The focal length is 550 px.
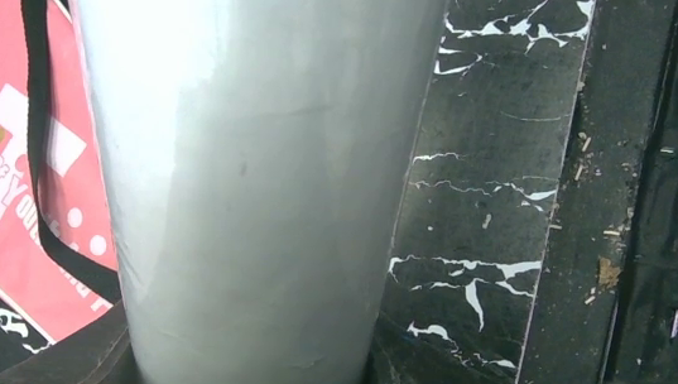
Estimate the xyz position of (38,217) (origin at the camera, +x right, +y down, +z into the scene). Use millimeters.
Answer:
(-177, 15, 301)

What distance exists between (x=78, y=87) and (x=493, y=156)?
241mm

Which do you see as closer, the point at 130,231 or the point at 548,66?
the point at 130,231

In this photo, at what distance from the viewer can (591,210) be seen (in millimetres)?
273

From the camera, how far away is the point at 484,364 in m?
0.26

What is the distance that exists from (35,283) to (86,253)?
3.8 centimetres

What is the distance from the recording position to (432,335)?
0.27 meters

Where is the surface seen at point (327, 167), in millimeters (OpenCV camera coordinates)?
(-2, -3, 68)

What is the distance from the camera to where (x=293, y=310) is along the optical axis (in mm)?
76

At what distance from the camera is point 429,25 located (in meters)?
0.07

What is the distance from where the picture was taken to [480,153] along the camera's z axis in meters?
0.28

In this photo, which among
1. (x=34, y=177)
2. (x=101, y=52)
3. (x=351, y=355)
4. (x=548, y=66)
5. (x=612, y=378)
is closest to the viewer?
(x=101, y=52)

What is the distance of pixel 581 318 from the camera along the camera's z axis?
264mm

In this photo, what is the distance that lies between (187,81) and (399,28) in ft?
0.08

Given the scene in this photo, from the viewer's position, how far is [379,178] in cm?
7.4

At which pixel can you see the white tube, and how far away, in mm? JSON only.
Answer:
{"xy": [254, 168], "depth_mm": 65}

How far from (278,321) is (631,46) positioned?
0.869 feet

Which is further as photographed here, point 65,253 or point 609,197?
point 65,253
